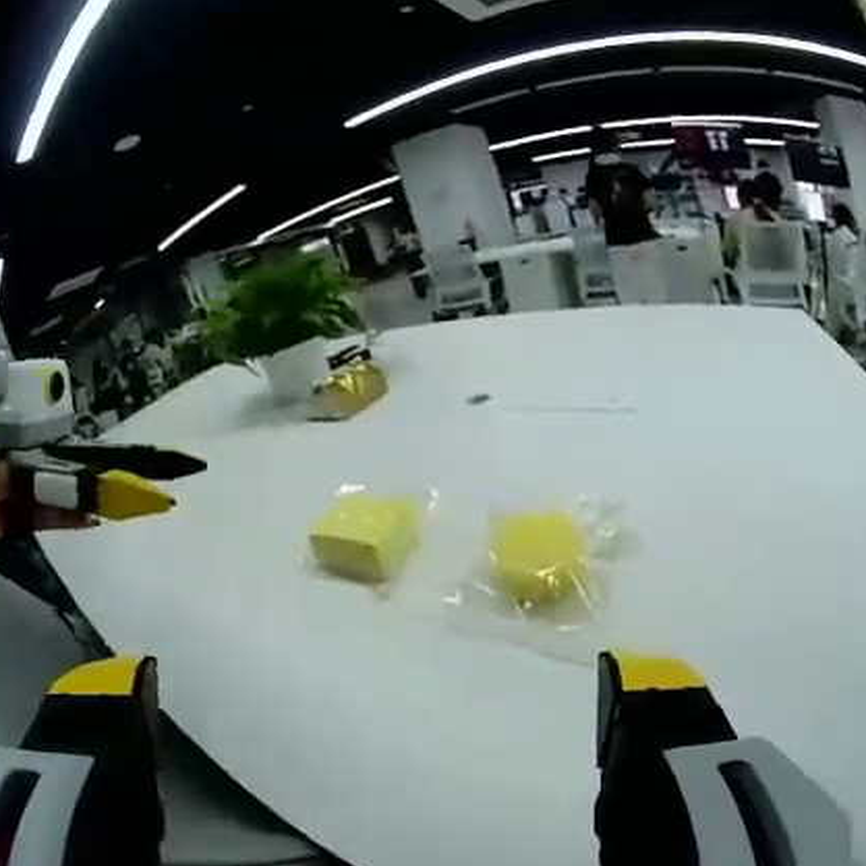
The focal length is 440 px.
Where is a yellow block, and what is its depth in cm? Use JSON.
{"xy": [365, 537], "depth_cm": 38.9}
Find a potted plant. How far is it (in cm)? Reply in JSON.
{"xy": [278, 315], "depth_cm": 84.8}
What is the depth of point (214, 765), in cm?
25.7
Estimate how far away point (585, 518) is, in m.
0.369
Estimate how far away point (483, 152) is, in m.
4.595
